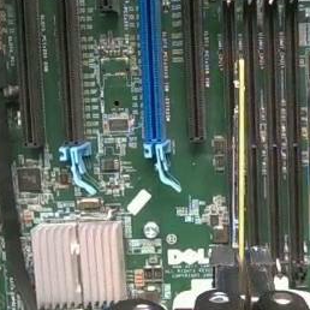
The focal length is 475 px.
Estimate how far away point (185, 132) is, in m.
0.238
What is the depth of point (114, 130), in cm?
23.8
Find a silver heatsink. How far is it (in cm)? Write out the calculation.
Position in the image: (79, 263)
Edge pixels: (34, 267), (124, 261)
Size in pixels = √((124 - 34)² + (267 - 261)²) = 90 px
Actual size ≈ 4.4 cm
Depth = focal length · actual size / size in pixels = 475 · 4.4 / 90 = 23.2 cm
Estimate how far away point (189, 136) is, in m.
0.236
